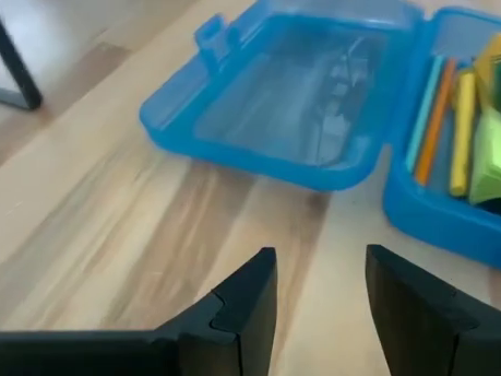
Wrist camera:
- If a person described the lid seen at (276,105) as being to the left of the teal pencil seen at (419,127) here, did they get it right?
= yes
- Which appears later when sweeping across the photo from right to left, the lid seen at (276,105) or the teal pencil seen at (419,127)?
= the lid
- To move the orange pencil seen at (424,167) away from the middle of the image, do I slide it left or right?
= right
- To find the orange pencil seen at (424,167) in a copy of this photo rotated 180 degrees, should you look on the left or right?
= left
